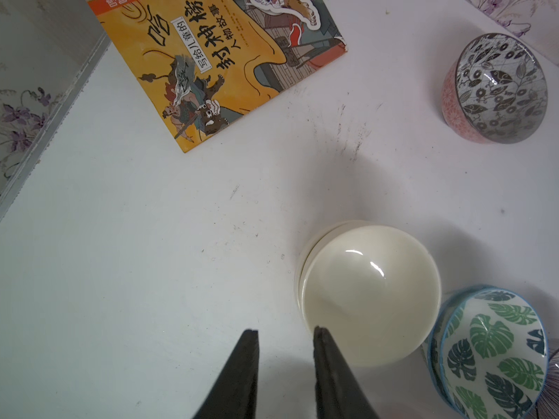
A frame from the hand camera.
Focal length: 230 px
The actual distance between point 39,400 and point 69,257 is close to 0.127 m.
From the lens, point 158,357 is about 0.248 m away.
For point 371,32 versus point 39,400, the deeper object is point 371,32.
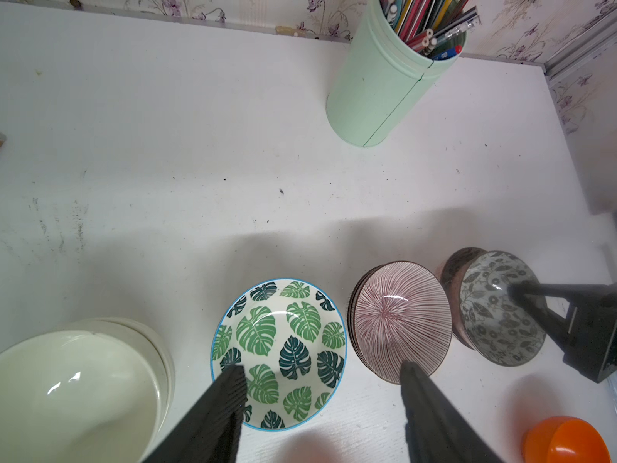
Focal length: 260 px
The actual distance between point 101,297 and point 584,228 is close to 0.755 m.
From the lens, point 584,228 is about 0.458 m away.
